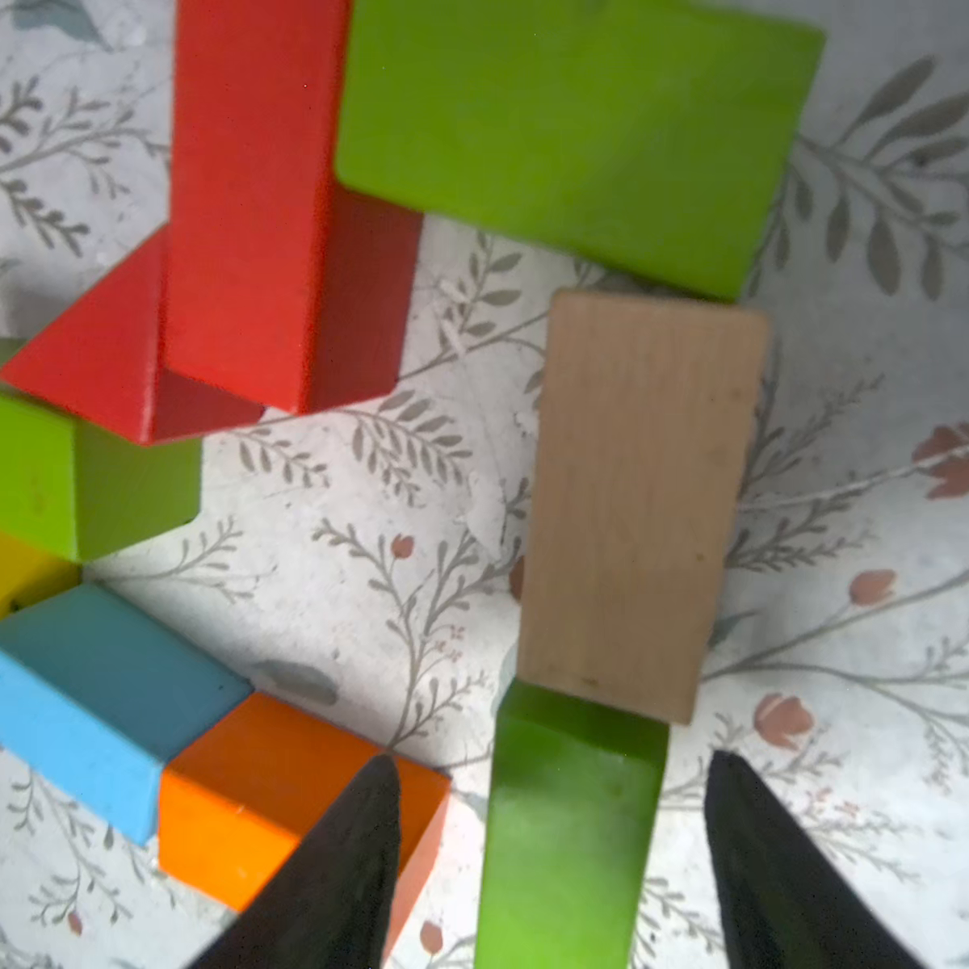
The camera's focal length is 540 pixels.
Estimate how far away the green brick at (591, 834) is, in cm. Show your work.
Physical size ≈ 3.0 cm
Edges: (487, 824), (651, 840)
Size in pixels = √((651 − 487)² + (840 − 824)²) = 165 px
Distance from the camera = focal length × physical size / size in pixels = 540 × 3.0 / 165 = 9.8 cm
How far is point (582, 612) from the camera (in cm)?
8.7
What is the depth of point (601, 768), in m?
0.090
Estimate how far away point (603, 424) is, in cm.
7.9
